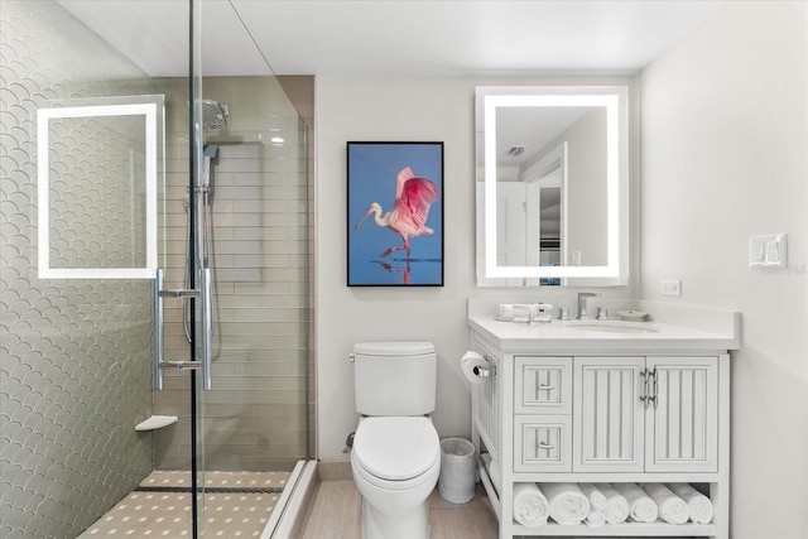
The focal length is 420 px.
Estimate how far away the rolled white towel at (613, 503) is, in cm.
162.4
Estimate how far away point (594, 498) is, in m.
1.63
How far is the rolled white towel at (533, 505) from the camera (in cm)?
161.9
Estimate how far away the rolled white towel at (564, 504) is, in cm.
161.5
